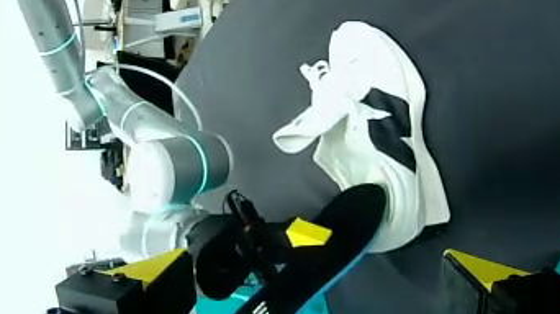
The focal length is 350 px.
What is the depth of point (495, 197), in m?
0.336
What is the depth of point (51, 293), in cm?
201.4
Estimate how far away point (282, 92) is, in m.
0.641
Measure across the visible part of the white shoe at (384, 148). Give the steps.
Actual size ≈ 25.0 cm
Endpoints: (310, 65), (448, 219)
Size in the image = √((448 - 310)² + (219 - 65)²) = 207 px
